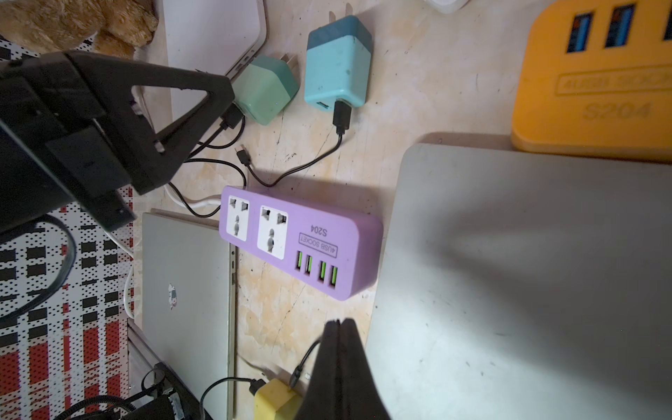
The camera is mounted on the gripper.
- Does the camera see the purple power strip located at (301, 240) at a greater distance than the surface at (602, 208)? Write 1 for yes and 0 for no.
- 1
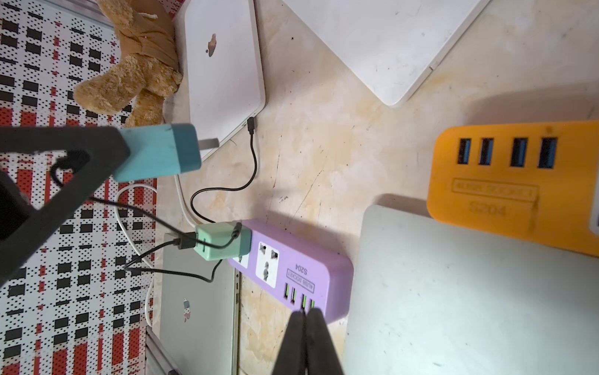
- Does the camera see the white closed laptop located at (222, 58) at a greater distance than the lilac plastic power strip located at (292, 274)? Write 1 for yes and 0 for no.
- 1
